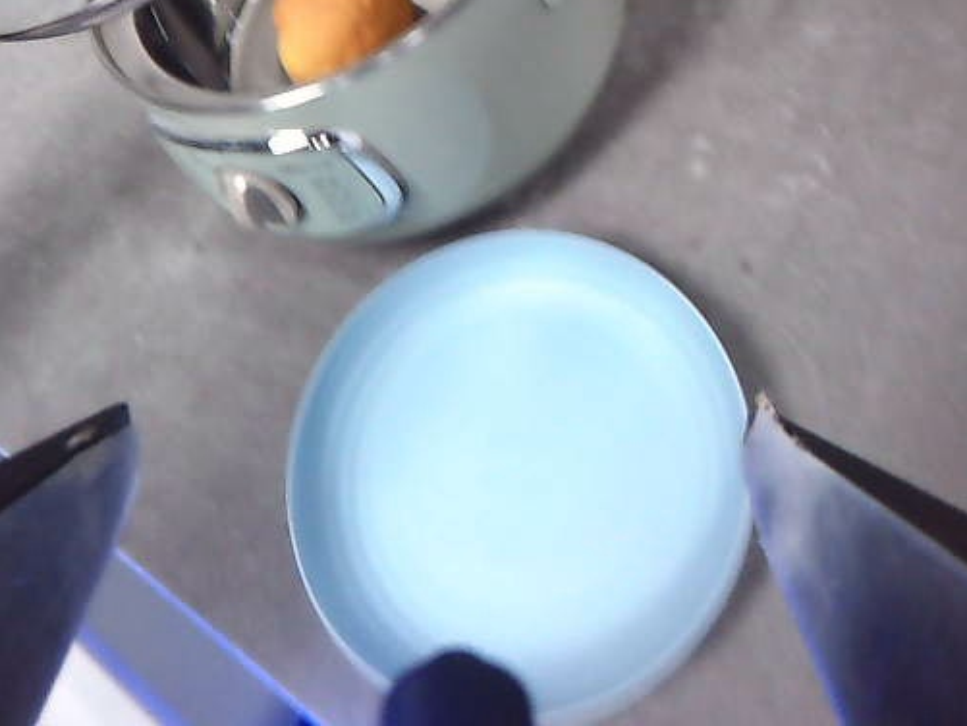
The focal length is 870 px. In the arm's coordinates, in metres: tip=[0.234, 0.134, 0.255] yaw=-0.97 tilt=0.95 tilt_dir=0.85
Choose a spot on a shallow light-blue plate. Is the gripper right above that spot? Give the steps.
Shallow light-blue plate: at (516, 458)
Spot straight below the gripper: (639, 641)
Error right in the image ≈ -0.046 m
Error up in the image ≈ 0.076 m
Image right, in the arm's axes = (cos(yaw), sin(yaw)) = (cos(-0.97), sin(-0.97)) = (0.565, -0.825)
Image up, in the arm's axes = (-sin(yaw), cos(yaw)) = (0.825, 0.565)
Move = error right × image right + error up × image up = -0.046 × (0.565, -0.825) + 0.076 × (0.825, 0.565) = (0.037, 0.081) m
New position = tip + move = (0.234, 0.134) + (0.037, 0.081) = (0.271, 0.215) m
Length of the move = √(0.037² + 0.081²) = 0.089 m
Lined up (within 0.02 m)? 0.089 ≥ 0.02, so no
